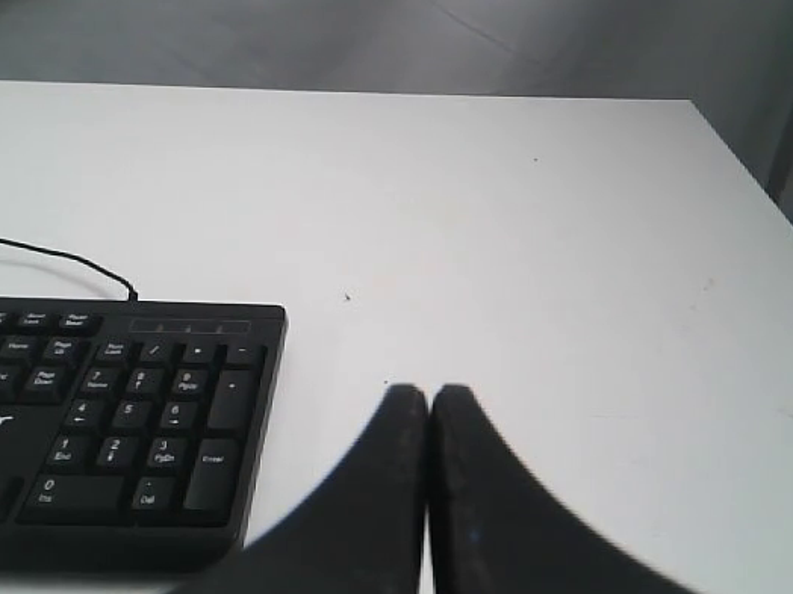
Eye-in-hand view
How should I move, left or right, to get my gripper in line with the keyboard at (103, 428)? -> Left
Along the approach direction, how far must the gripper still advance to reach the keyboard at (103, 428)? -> About 16.8 cm
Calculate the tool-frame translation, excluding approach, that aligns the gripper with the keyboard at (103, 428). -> 13.0 cm to the left, then 9.7 cm down
